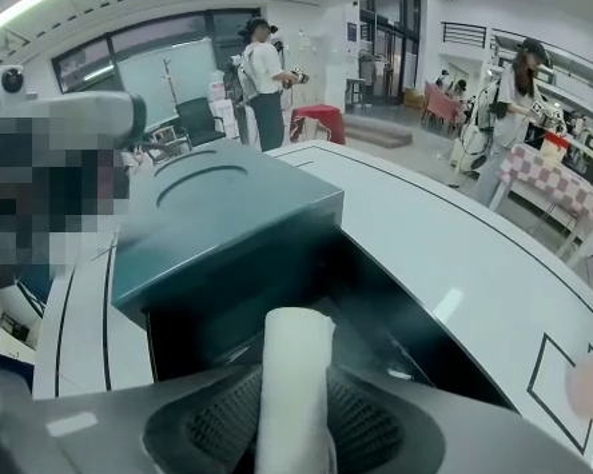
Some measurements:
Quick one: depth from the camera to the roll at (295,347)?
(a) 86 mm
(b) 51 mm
(a) 86 mm
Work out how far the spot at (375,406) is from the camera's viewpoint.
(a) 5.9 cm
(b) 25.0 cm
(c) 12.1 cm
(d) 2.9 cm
(a) 5.9 cm
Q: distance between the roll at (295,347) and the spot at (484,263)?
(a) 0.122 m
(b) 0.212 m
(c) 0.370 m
(b) 0.212 m
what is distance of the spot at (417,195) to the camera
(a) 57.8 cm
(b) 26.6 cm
(b) 26.6 cm
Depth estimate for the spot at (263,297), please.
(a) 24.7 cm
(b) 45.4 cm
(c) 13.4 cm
(c) 13.4 cm
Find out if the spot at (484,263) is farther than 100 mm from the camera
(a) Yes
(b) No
(a) Yes
